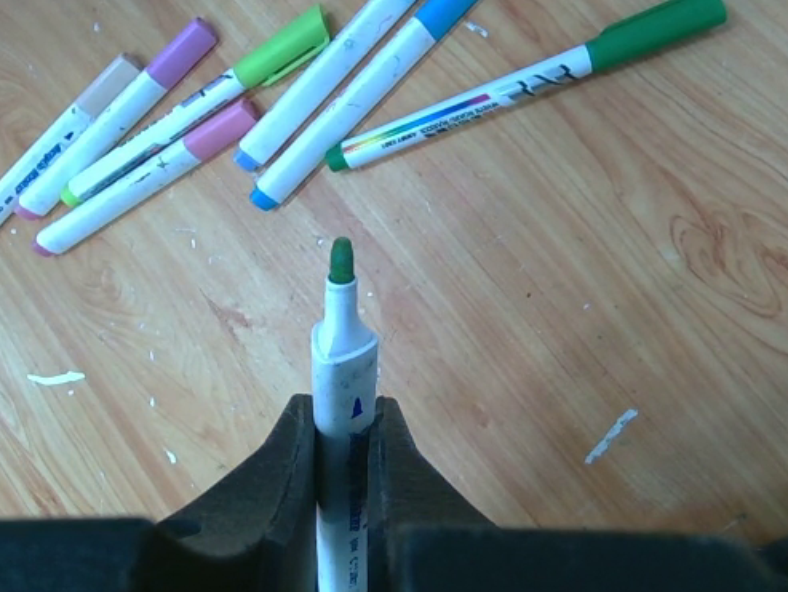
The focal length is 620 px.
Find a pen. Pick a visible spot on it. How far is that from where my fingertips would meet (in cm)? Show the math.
Where the fingertips would meet: at (348, 414), depth ≈ 14.9 cm
Pen: at (691, 15), depth ≈ 19.7 cm
Ahead = object depth − fingertip depth = 19.7 − 14.9 = 4.8 cm
Right of the fingertips ≈ 10.7 cm
Down from the fingertips ≈ -12.1 cm
Distance = √(ahead² + right² + down²) = √(4.8² + 10.7² + (-12.1)²) = 16.9 cm
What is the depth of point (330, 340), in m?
0.110
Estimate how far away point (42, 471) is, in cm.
30.4
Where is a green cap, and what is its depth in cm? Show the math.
Pixel: (304, 39)
Opposite edges: (241, 83), (325, 22)
Apparent size = √((325 − 241)² + (83 − 22)²) = 104 px
Physical size ≈ 4.1 cm
Depth = focal length × physical size ÷ apparent size = 620 × 4.1 ÷ 104 = 24.4 cm
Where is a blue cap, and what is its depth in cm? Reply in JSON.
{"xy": [438, 15], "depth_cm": 22.1}
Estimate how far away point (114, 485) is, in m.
0.292
